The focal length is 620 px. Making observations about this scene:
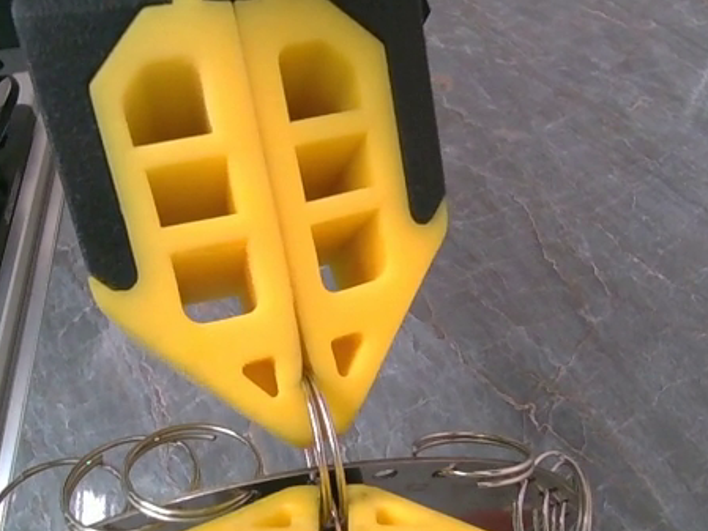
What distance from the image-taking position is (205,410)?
0.293 m

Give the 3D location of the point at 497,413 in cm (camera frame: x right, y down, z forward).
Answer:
(6.8, 7.0, 29.1)

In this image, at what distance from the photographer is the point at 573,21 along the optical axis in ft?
1.738

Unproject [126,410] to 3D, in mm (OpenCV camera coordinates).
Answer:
(-110, 71, 294)

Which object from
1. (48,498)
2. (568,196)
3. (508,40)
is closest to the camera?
(48,498)

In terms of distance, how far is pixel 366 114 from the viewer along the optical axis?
8.7cm

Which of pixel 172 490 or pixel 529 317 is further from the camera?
pixel 529 317

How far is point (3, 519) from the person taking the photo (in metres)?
0.259

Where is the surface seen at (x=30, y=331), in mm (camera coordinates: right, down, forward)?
(-174, 36, 325)

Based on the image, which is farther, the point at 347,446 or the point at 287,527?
the point at 347,446

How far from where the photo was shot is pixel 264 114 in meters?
0.083

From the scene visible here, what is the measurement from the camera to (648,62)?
48.7 cm

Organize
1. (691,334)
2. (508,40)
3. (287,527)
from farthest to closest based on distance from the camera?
1. (508,40)
2. (691,334)
3. (287,527)

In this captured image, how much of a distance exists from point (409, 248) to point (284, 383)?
1.05 inches

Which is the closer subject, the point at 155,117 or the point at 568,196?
the point at 155,117

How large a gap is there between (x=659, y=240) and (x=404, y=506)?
1.092ft

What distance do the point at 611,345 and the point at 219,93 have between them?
0.937 feet

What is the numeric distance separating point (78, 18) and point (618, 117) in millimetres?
433

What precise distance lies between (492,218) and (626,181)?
0.095 metres

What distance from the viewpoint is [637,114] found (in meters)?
0.443

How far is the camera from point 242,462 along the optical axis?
27.6 cm

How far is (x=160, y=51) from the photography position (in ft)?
0.254

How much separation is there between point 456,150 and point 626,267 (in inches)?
5.31
